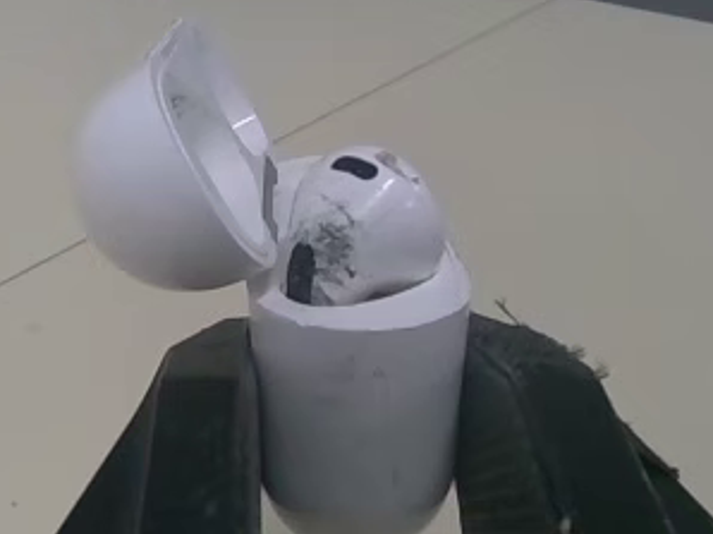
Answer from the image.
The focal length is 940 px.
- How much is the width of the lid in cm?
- 1.8 cm
